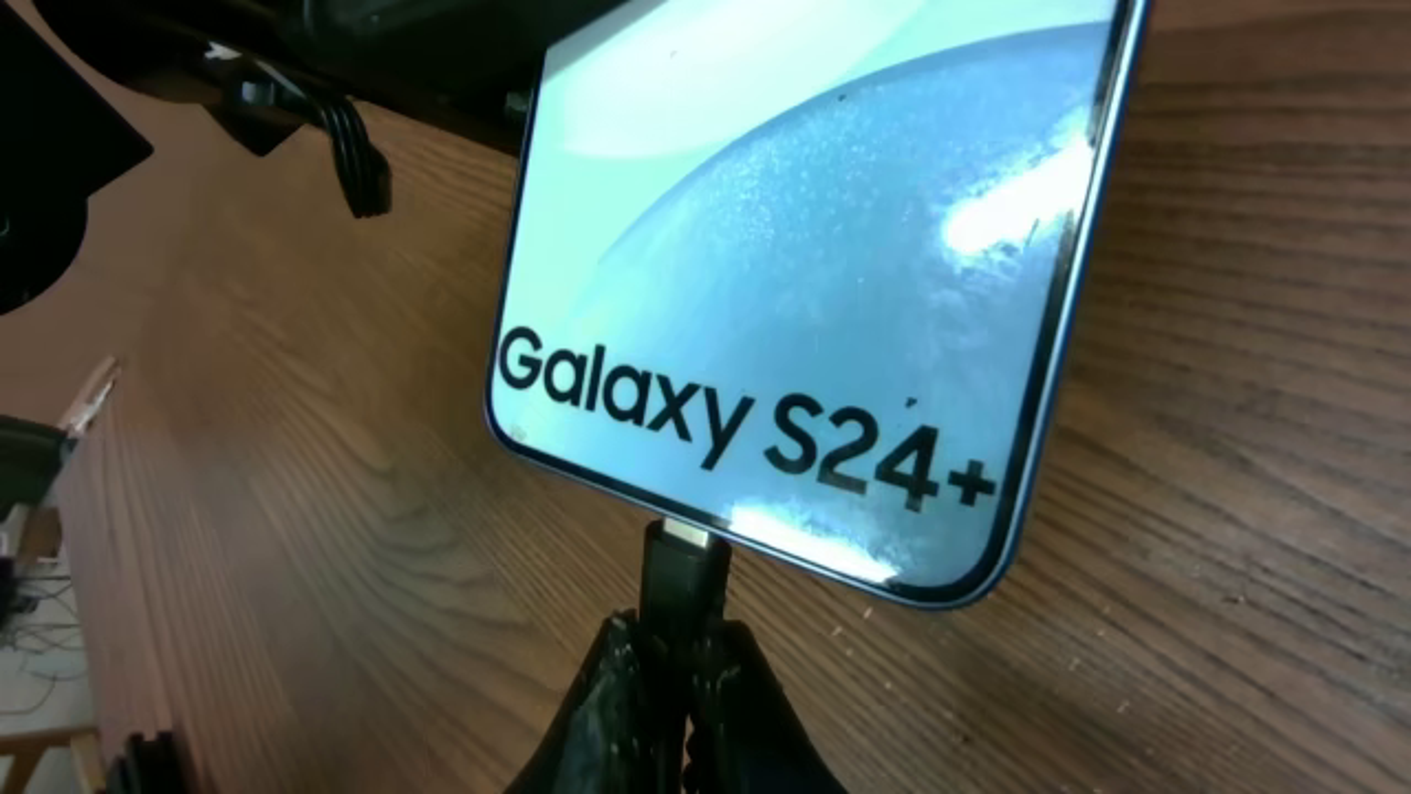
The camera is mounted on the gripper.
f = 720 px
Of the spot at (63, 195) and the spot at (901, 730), the spot at (901, 730) is lower.
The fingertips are 12.3 cm off the table.
